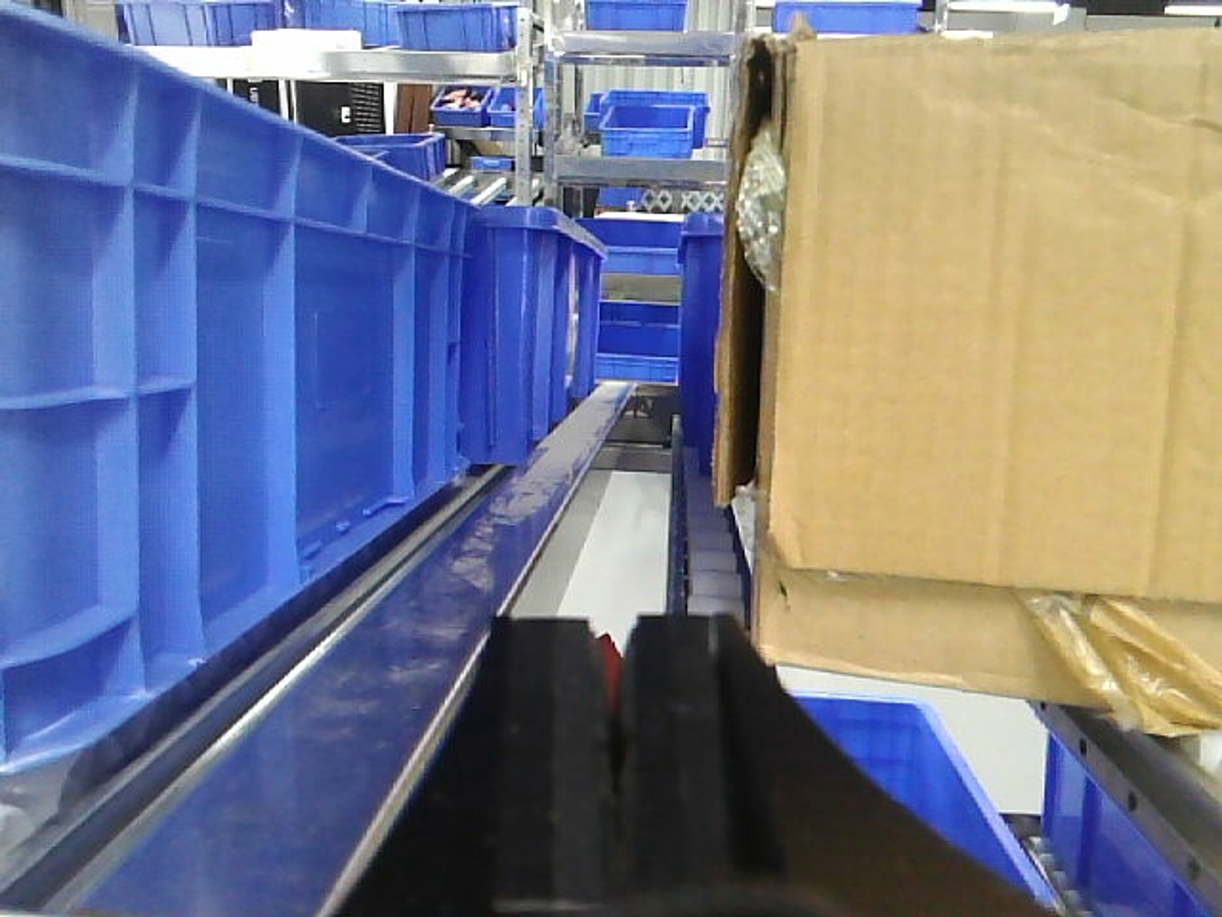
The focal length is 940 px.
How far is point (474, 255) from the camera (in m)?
0.571
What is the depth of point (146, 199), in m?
0.230
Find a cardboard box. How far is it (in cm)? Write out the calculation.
Position in the image: (993, 306)
Endpoints: (968, 41), (968, 688)
Size in the image = 688 - 41 = 647 px
Actual size ≈ 18.7 cm
Depth = focal length · actual size / size in the image = 940 · 18.7 / 647 = 27.2 cm
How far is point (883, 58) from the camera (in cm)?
26.5
